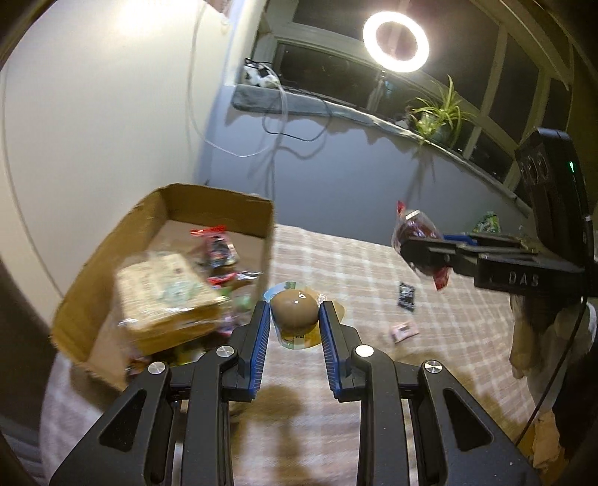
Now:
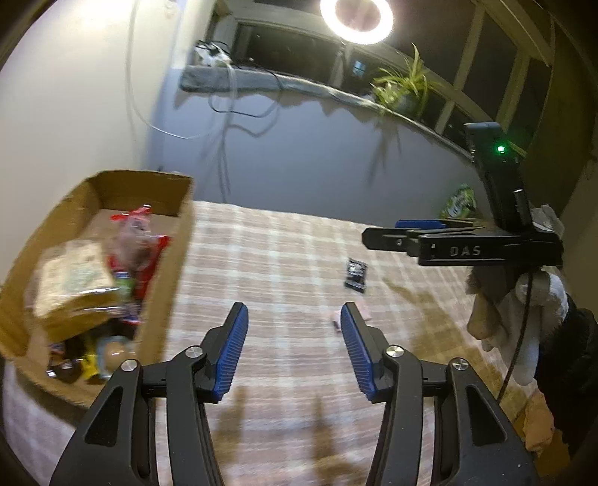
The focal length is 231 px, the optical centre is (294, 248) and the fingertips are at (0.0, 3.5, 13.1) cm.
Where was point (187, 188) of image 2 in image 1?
[270, 212]
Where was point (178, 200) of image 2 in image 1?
[260, 221]
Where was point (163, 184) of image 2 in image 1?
[240, 204]
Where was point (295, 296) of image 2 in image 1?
[360, 313]
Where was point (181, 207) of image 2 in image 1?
[267, 229]
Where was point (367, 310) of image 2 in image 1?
[416, 326]
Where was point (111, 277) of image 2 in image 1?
[215, 291]
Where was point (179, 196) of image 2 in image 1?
[261, 218]
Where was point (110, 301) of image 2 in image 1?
[215, 315]
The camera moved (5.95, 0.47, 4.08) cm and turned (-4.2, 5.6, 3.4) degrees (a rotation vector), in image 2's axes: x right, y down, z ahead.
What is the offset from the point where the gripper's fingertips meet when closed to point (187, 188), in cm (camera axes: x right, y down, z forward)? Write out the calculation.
Match in image 1: (270, 212)
Lens distortion: too large to triangulate
Depth ≈ 25.3 cm
Right of the camera ≈ -13.1 cm
Down from the camera ≈ -7.3 cm
Offset = (right, down, depth) - fingertips = (-13.1, -7.3, 25.3) - (0.0, 3.5, 13.1) = (-13.1, -10.8, 12.2) cm
Between the fingers? no
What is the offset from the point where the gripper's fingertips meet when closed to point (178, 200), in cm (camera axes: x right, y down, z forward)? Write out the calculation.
Match in image 1: (260, 221)
Lens distortion: too large to triangulate
Depth ≈ 26.3 cm
Right of the camera ≈ -14.9 cm
Down from the camera ≈ -6.2 cm
Offset = (right, down, depth) - fingertips = (-14.9, -6.2, 26.3) - (0.0, 3.5, 13.1) = (-14.9, -9.7, 13.2) cm
Between the fingers? no
